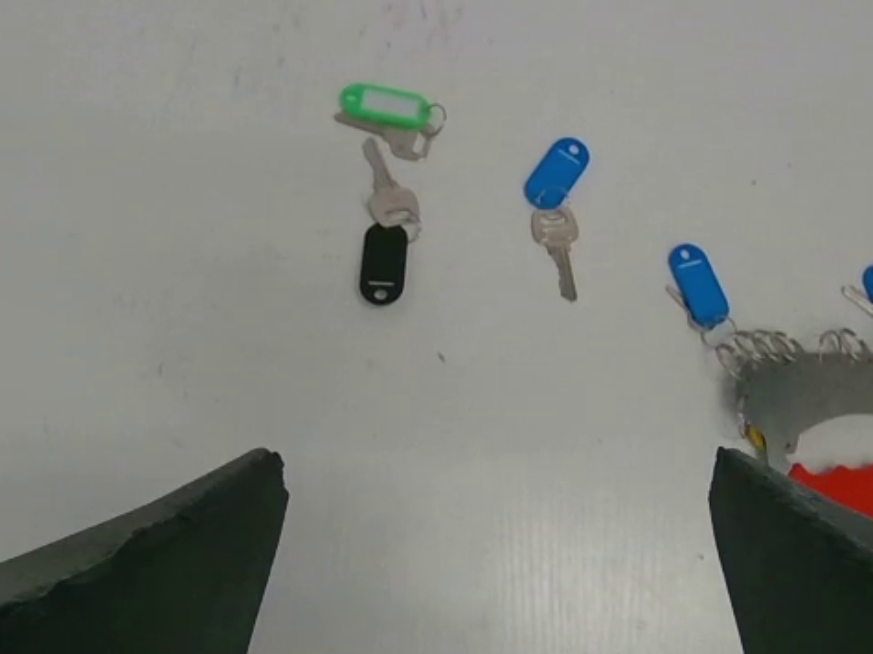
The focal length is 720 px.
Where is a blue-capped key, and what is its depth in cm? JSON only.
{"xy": [704, 296], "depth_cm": 38.7}
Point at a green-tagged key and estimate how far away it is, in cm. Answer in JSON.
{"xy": [374, 103], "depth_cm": 38.4}
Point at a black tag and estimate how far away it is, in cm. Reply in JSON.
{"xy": [385, 245], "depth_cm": 36.4}
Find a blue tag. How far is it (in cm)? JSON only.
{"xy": [561, 168], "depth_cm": 39.3}
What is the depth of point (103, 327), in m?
0.34
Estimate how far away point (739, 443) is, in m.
0.37
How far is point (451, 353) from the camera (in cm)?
36.2
